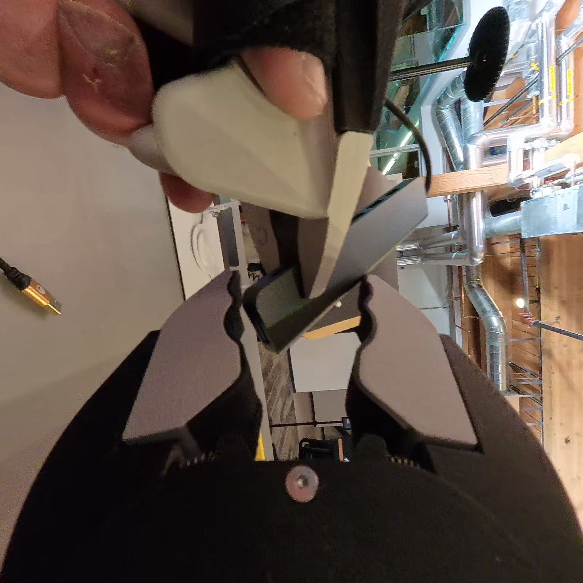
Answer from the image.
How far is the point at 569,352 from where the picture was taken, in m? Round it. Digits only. 2.68
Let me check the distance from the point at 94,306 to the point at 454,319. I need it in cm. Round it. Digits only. 504
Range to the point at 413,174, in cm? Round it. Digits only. 475
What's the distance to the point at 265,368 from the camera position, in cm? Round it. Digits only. 348
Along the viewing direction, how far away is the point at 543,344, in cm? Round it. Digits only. 280
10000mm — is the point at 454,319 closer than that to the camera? Yes
